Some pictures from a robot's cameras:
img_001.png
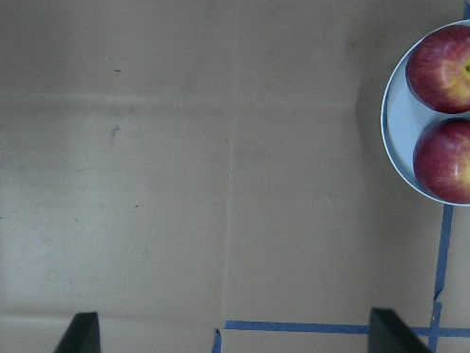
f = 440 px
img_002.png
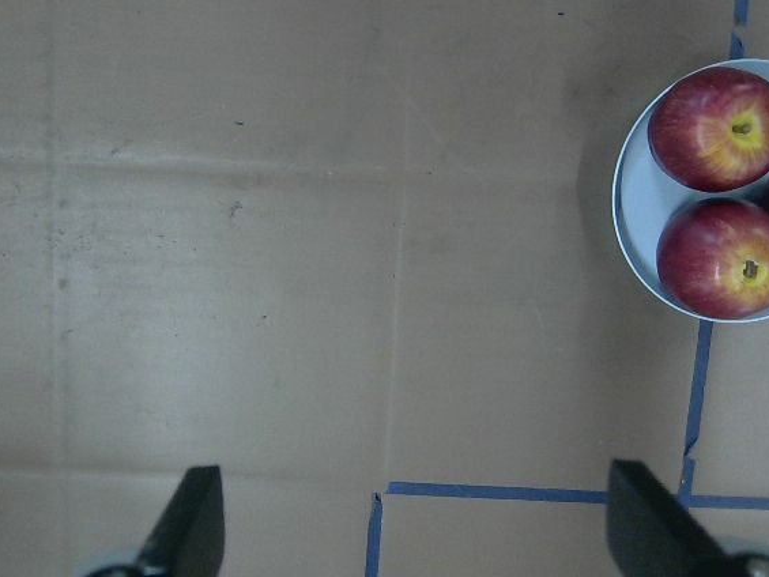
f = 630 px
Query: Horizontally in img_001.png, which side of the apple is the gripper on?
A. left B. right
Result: A. left
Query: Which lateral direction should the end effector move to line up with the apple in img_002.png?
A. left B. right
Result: B. right
